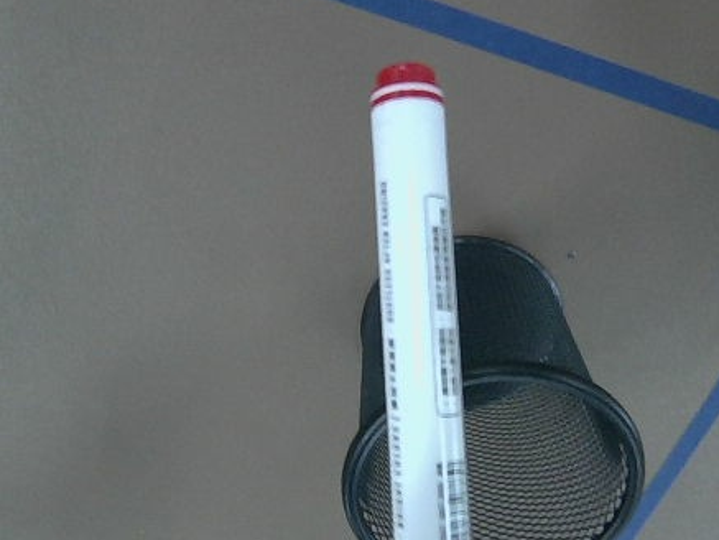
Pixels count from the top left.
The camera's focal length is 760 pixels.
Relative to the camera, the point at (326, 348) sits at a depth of 32.8 cm.
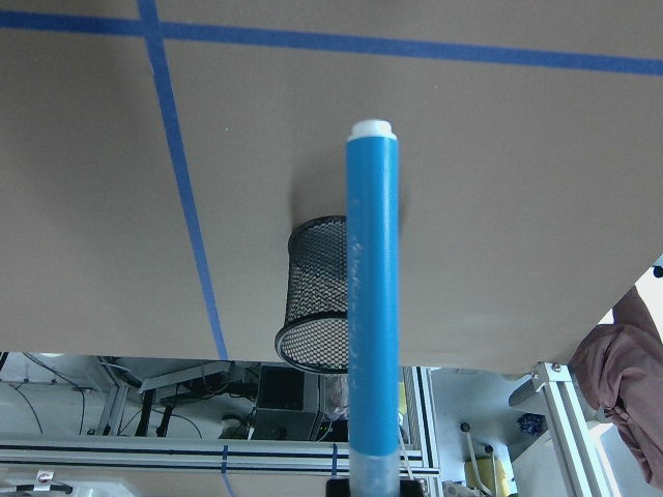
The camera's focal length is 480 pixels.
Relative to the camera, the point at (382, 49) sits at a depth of 27.6 cm.
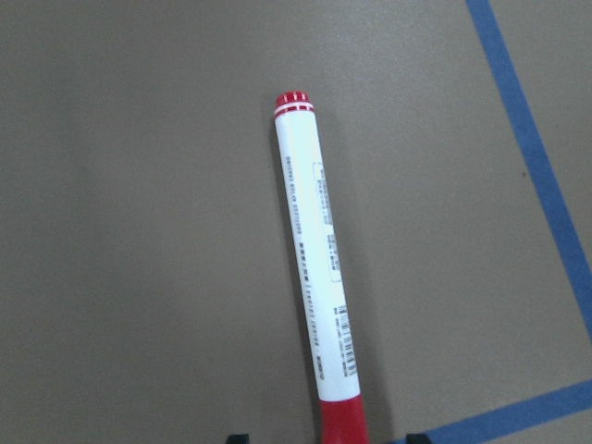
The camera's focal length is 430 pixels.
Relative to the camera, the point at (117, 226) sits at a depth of 16.7 cm.
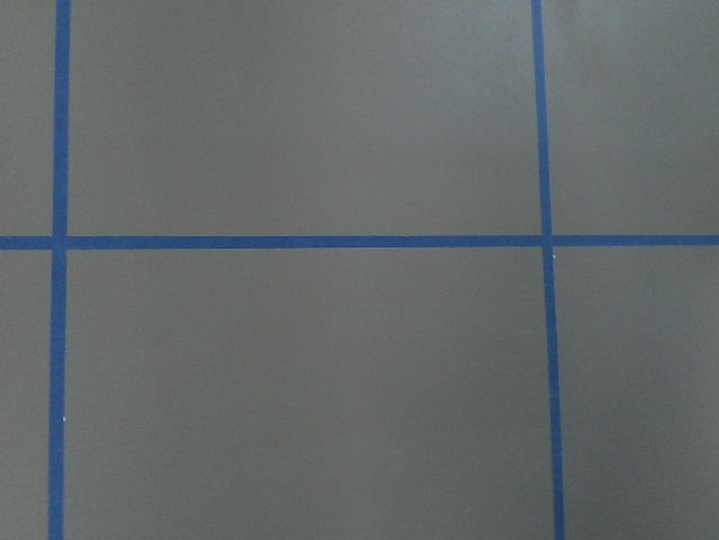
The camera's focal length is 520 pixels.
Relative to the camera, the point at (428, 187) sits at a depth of 45.0 cm.
